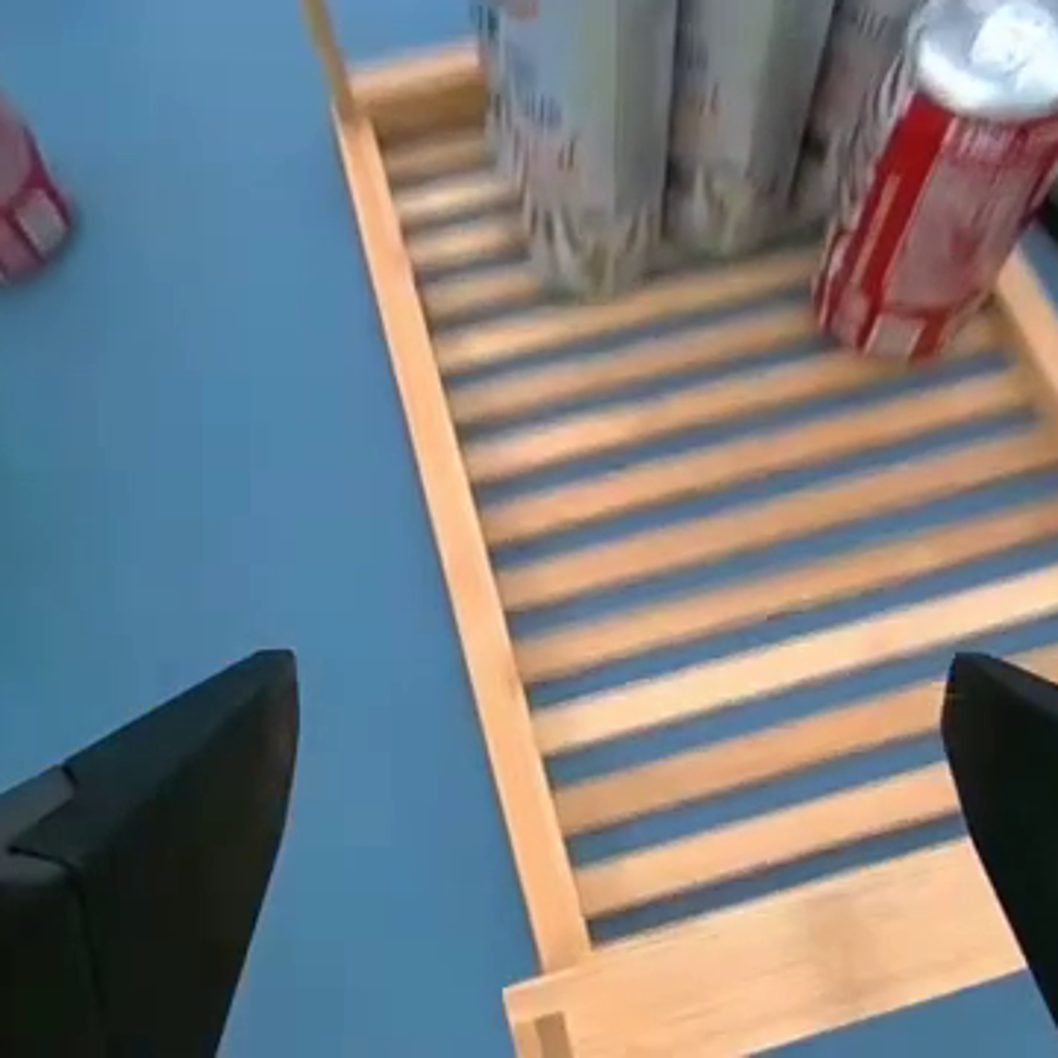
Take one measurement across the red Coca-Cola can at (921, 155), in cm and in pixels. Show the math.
Actual size ≈ 6.1 cm
Edges: (863, 122), (1029, 216)
Size in the image = √((1029 − 863)² + (216 − 122)²) = 191 px
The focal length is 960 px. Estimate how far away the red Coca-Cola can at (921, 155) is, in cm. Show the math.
Depth = focal length × actual size / size in the image = 960 × 6.1 / 191 = 30.7 cm
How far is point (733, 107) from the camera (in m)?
0.328
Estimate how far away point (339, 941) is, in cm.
30.2
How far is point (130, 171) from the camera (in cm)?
44.9
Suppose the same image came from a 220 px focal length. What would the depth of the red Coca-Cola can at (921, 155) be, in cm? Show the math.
Depth = focal length × actual size / size in the image = 220 × 6.1 / 191 = 7.0 cm
